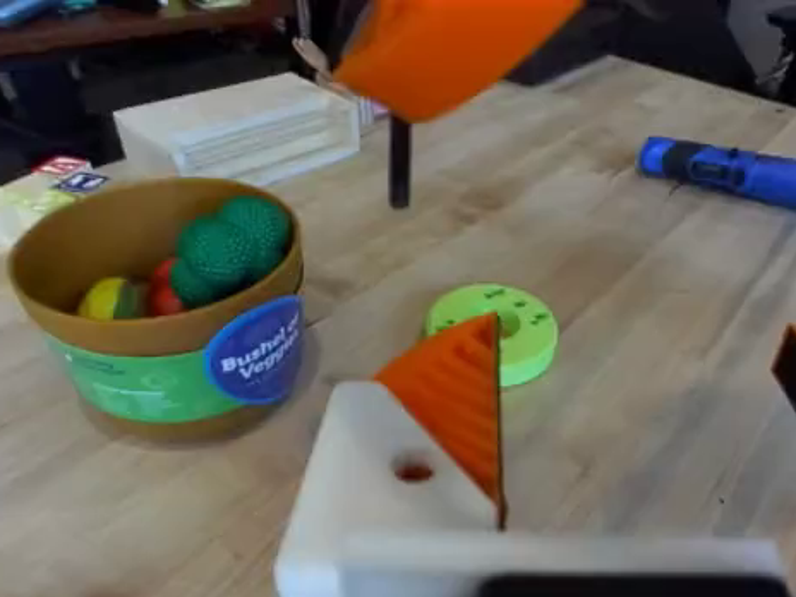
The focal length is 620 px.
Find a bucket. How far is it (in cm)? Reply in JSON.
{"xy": [172, 385], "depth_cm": 31.4}
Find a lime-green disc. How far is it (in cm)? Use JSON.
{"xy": [529, 325], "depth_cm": 42.3}
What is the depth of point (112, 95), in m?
2.580
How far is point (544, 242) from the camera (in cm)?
54.7
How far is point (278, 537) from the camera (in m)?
0.315
